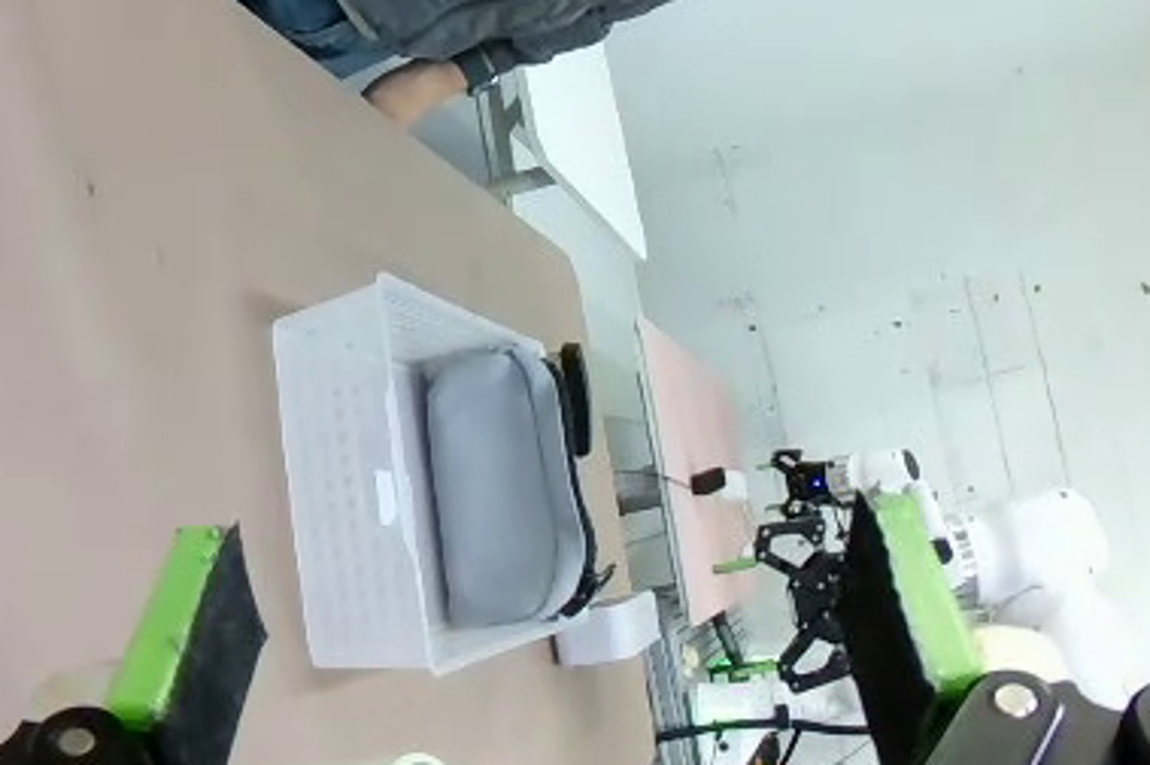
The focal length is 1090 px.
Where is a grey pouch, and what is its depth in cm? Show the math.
Pixel: (508, 429)
Edge pixels: (500, 347), (524, 619)
Span in pixels = √((524 − 500)² + (619 − 347)²) = 273 px
Physical span ≈ 18.4 cm
Depth = focal length × physical span / span in pixels = 1090 × 18.4 / 273 = 73.5 cm
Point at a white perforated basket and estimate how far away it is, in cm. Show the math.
Pixel: (353, 353)
Edge pixels: (404, 282), (425, 667)
Span in pixels = √((425 − 404)² + (667 − 282)²) = 386 px
Physical span ≈ 20.8 cm
Depth = focal length × physical span / span in pixels = 1090 × 20.8 / 386 = 58.7 cm
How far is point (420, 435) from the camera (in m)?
0.731
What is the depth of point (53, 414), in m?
0.419
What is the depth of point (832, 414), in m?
3.553
